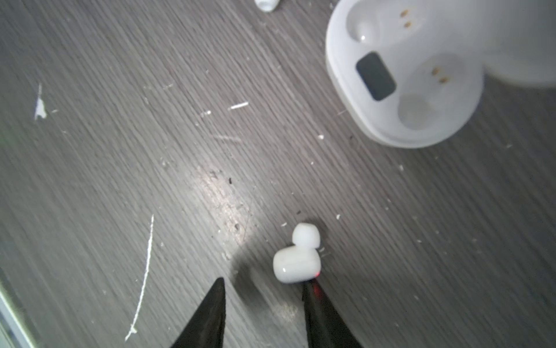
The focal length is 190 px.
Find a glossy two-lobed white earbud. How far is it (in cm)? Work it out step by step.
Pixel: (296, 262)
Edge pixels: (275, 253), (317, 252)
Span in the image = √((317 − 275)² + (253 − 252)²) = 42 px
Physical span ≈ 2.0 cm
Depth = focal length × physical span ÷ span in the image = 190 × 2.0 ÷ 42 = 9.0 cm
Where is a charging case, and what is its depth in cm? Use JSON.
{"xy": [410, 52], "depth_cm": 6.6}
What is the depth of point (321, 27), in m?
0.09
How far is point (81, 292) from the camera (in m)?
0.13
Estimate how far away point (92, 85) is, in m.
0.11
